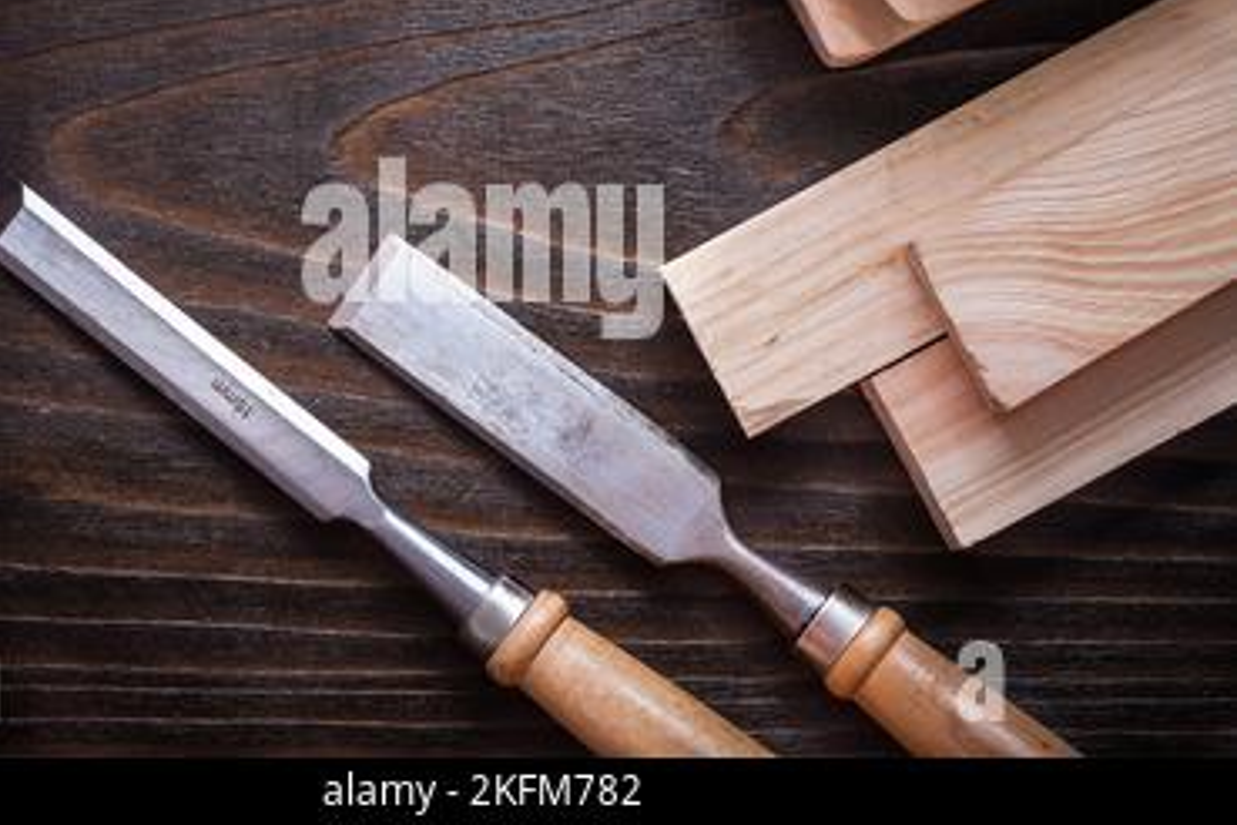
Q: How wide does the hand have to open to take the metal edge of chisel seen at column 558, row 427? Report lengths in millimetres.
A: 25 millimetres.
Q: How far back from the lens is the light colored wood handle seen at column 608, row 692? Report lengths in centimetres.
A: 52.4 centimetres.
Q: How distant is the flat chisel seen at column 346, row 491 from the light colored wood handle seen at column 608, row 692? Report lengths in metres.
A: 0.075 metres.
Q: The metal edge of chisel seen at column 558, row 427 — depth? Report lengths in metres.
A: 0.544 metres.
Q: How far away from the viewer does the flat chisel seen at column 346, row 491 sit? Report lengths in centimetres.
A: 54.0 centimetres.
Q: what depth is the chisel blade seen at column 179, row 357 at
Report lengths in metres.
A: 0.544 metres.
